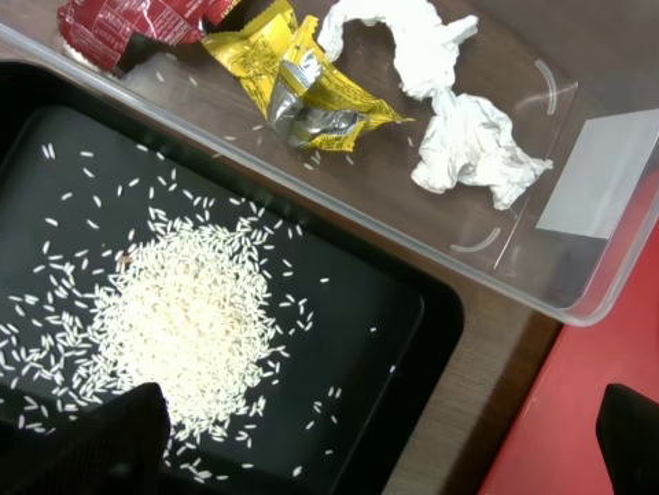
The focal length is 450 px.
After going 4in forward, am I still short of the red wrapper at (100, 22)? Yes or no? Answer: yes
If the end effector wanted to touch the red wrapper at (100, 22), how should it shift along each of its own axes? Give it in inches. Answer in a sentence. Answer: Using the gripper's own axes, the move from the fingertips to the red wrapper at (100, 22) is 5.4in to the left, 3.0in up and 6.6in forward.
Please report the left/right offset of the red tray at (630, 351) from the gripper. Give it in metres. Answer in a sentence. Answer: The TCP must translate sideways to align with the red tray at (630, 351), by 0.195m to the right.
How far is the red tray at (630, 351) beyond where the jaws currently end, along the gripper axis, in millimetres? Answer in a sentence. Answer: The approach depth from the fingertips to the red tray at (630, 351) is about 211mm.
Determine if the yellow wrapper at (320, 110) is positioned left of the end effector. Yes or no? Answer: yes
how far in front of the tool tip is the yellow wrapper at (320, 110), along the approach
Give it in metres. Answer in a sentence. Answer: The gripper's remaining advance to be level with the yellow wrapper at (320, 110) is 0.185m.
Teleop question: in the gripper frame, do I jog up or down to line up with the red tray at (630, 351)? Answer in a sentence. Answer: To aim directly at the red tray at (630, 351), the end effector must shift, in its own frame, down.
